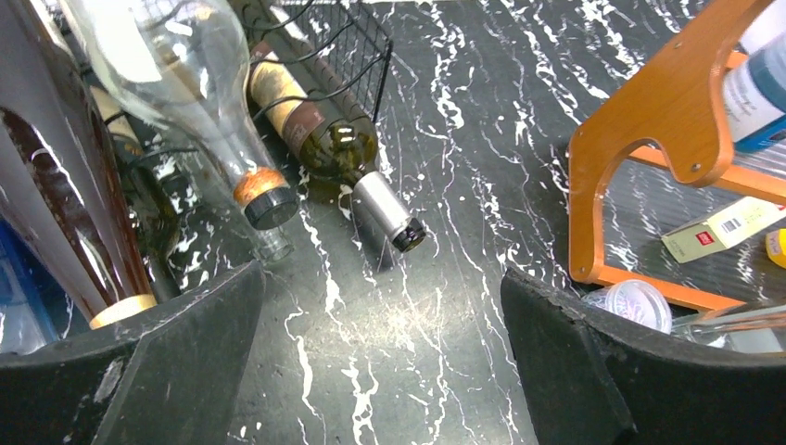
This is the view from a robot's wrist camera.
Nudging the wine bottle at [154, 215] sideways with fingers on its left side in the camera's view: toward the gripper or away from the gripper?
toward the gripper
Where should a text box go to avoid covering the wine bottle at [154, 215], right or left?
right
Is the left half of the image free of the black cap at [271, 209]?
no
